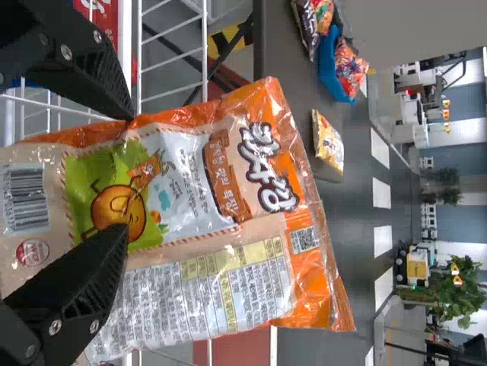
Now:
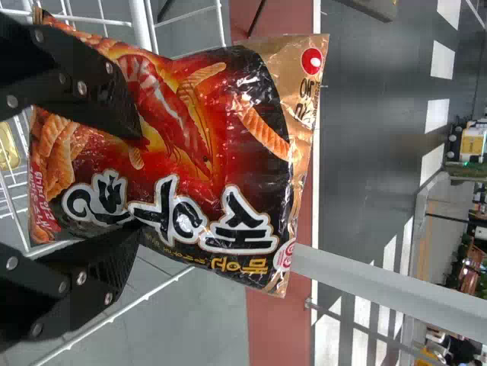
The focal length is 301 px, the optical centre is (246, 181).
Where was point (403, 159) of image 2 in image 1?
[357, 285]
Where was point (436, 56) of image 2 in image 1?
[376, 190]
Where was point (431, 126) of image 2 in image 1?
[379, 250]
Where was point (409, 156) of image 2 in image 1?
[363, 278]
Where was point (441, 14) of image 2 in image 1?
[375, 156]
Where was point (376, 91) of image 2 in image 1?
[328, 221]
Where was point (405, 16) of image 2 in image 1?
[348, 158]
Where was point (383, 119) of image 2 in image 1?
[336, 246]
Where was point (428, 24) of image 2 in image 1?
[366, 165]
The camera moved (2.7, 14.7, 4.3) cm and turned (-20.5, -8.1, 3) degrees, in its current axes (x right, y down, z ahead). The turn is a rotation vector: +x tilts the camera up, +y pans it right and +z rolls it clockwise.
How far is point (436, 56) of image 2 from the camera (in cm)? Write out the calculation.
Match in image 1: (376, 190)
Lens distortion: small
Without the rotation = (376, 190) rotated by (20.5, 8.1, -3) degrees = (438, 65)
Shift in y = 65 − 56 = 9 px, too small to triangulate
Estimated depth ≈ 471.0 cm
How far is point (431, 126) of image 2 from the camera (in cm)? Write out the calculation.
Match in image 1: (379, 250)
Lens distortion: small
Without the rotation = (379, 250) rotated by (20.5, 8.1, -3) degrees = (432, 133)
Shift in y = 133 − 126 = 7 px, too small to triangulate
Estimated depth ≈ 511.5 cm
